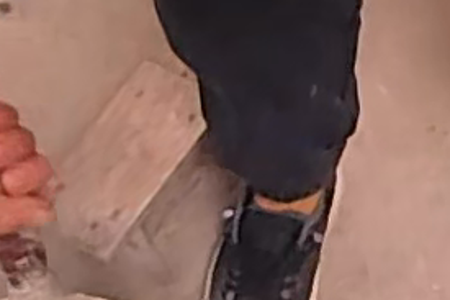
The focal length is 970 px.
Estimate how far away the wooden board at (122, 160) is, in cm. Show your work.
Edges: (186, 71), (62, 237)
Physical span ≈ 17.6 cm
Apparent span = √((186 - 62)² + (237 - 71)²) = 207 px
Distance = focal length × physical span / apparent span = 970 × 17.6 / 207 = 82.5 cm
